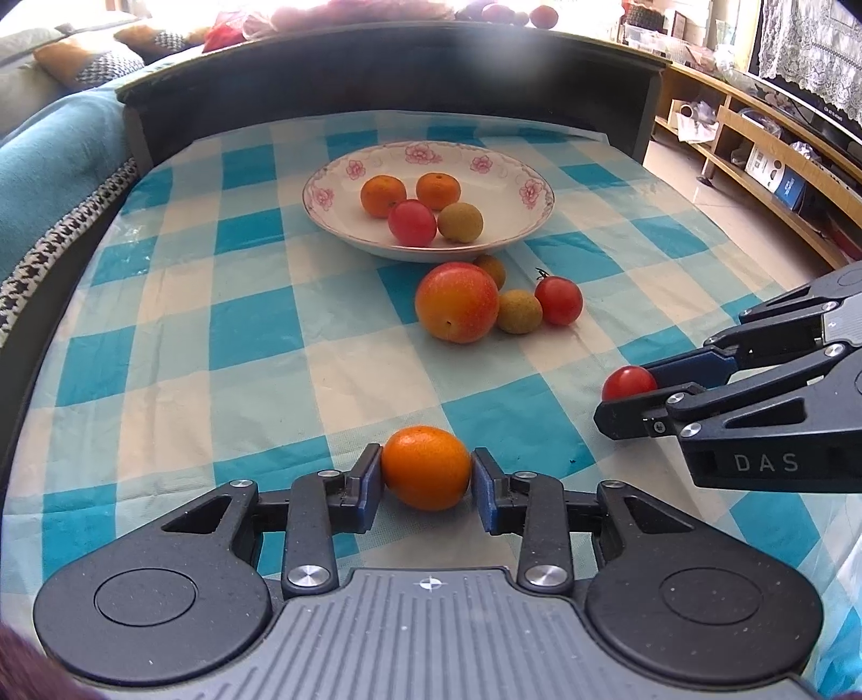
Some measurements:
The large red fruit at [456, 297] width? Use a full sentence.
The large red fruit at [456, 297] is roughly 42 mm across.
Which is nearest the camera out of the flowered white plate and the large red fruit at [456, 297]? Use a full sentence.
Between the flowered white plate and the large red fruit at [456, 297], the one more in the foreground is the large red fruit.
